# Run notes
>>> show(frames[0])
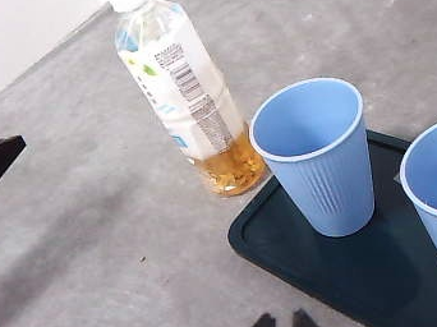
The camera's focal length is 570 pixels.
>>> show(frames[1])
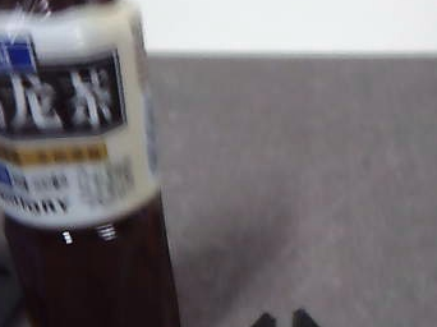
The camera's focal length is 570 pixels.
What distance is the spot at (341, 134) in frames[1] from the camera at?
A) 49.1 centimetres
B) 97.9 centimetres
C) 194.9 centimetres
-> A
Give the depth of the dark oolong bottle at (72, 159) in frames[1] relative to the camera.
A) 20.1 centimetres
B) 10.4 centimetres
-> A
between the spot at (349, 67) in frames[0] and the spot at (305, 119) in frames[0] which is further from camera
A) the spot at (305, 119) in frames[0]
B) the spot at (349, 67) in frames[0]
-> B
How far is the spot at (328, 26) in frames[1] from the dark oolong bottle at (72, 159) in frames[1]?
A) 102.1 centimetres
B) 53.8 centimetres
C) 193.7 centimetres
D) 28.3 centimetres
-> B
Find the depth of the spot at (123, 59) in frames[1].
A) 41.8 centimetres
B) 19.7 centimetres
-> B
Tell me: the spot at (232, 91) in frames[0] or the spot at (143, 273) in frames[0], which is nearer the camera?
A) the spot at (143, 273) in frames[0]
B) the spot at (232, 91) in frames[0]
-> A
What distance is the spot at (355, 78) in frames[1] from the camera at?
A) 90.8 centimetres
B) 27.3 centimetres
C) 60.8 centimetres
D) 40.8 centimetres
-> C
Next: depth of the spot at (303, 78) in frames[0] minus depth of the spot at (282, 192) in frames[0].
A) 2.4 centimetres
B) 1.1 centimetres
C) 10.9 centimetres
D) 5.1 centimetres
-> C
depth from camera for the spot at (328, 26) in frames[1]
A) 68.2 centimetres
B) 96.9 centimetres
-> A
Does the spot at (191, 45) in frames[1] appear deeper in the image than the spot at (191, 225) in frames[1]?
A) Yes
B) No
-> A
